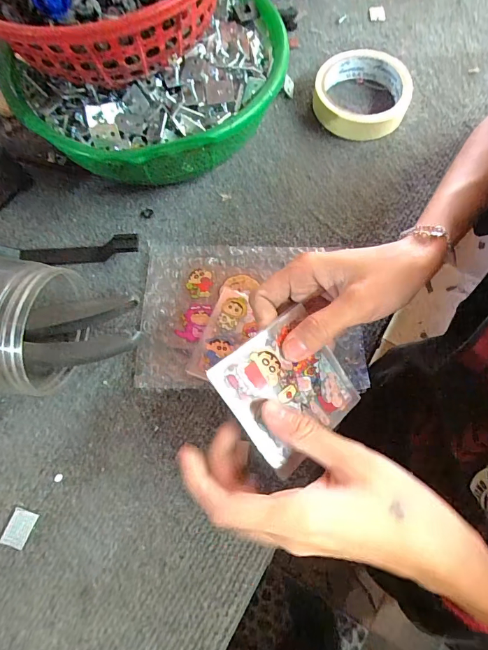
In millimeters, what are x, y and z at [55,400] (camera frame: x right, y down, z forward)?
(-142, 57, 302)

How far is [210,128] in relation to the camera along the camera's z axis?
30.3 cm

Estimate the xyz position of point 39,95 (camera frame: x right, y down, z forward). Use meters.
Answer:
(-0.167, -0.188, 0.327)

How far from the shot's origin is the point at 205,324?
1.028 ft

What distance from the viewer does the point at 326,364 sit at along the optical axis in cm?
24.6

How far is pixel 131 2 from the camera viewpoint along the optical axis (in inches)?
11.14

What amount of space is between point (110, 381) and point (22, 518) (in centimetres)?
10.6

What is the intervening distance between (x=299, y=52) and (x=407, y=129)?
0.502ft

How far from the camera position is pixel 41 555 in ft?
0.874

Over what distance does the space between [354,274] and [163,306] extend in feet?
0.530

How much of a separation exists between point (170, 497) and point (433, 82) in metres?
0.471

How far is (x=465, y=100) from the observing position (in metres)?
0.389

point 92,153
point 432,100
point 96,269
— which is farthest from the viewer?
point 432,100

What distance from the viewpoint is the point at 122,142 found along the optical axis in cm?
30.8

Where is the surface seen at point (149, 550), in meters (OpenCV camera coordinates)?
(-0.063, 0.151, 0.265)

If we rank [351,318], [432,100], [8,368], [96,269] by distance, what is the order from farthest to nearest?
[432,100]
[96,269]
[8,368]
[351,318]

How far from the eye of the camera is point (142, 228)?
0.355 m

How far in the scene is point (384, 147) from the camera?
1.231ft

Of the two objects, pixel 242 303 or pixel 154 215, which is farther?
pixel 154 215

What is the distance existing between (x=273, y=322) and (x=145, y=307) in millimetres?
131

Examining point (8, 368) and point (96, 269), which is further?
point (96, 269)

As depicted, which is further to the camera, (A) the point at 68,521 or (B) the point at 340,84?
(B) the point at 340,84

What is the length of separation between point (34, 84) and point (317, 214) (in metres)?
0.255
